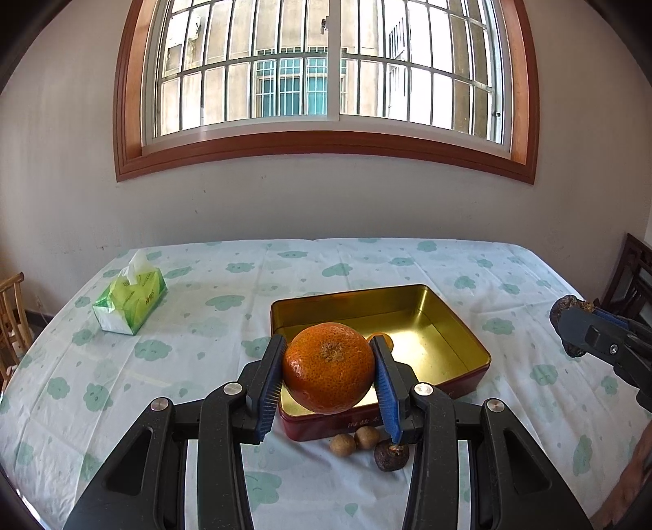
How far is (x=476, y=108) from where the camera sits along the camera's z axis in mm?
742

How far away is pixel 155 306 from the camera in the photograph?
381 mm

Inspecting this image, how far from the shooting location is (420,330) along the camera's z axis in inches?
13.85

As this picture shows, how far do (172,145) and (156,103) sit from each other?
0.251 metres

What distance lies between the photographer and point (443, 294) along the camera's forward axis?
17.13 inches

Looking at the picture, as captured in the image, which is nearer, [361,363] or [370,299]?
[361,363]

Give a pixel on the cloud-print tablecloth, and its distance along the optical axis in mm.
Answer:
(204, 326), 348 mm

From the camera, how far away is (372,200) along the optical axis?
724mm

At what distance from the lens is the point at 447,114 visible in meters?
0.771

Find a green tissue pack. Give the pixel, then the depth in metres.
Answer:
(131, 300), 0.314 metres

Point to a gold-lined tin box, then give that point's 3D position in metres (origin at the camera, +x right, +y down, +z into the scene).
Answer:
(440, 322), at (0.167, 0.068, 0.338)

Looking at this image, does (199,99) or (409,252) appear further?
(199,99)

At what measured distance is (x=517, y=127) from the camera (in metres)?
0.620

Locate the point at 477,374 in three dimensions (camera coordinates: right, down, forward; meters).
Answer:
(0.166, 0.108, 0.225)

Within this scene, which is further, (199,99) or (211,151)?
(199,99)

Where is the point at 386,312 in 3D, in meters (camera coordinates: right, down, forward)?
(0.094, 0.056, 0.385)

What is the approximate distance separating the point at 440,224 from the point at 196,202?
0.798 meters

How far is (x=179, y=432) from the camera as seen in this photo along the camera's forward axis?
0.061 meters

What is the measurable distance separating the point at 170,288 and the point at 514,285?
0.752 m

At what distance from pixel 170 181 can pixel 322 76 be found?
643mm
